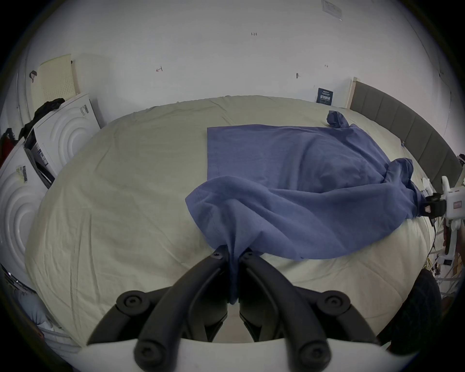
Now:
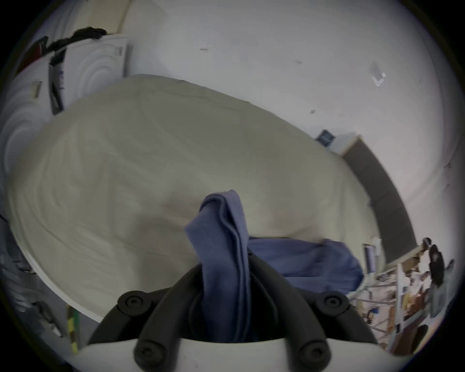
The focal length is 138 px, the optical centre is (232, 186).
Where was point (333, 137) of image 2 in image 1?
[331, 92]
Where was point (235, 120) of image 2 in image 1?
[215, 115]
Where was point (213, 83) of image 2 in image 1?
[184, 94]
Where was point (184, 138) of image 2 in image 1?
[154, 157]
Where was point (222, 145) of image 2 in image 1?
[201, 145]
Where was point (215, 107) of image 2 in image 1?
[190, 113]
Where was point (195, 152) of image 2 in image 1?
[166, 167]
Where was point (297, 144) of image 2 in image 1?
[297, 112]
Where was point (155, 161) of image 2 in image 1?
[121, 197]
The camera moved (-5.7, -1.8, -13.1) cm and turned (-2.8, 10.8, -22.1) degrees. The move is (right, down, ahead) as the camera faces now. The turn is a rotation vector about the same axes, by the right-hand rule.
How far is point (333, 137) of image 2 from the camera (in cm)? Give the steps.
In image 1: (331, 92)
Lens distortion: too large to triangulate
Depth ≈ 108.9 cm
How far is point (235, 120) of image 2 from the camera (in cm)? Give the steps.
In image 1: (215, 115)
Lens distortion: too large to triangulate
Depth ≈ 62.0 cm
